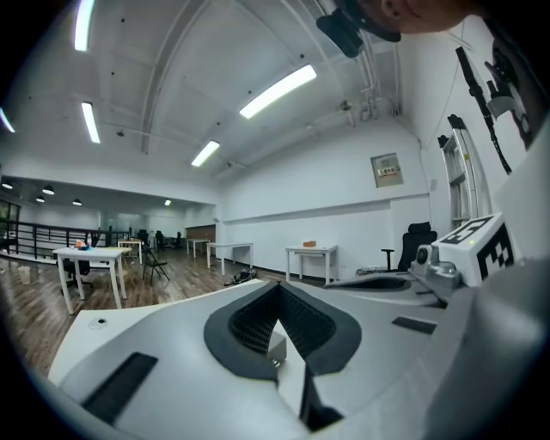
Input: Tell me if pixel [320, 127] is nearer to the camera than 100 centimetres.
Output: no
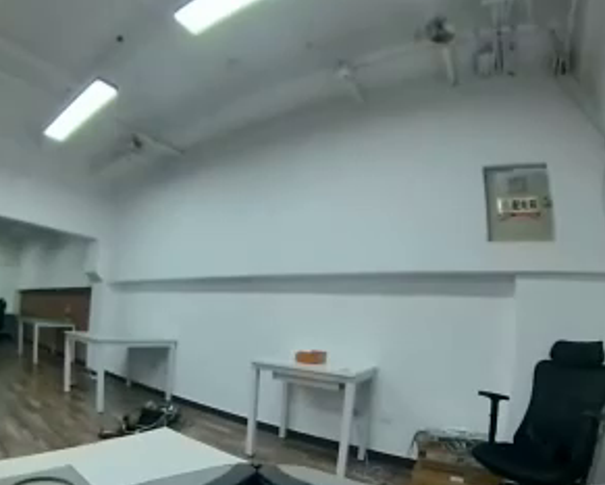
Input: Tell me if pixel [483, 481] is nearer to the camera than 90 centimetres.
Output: no
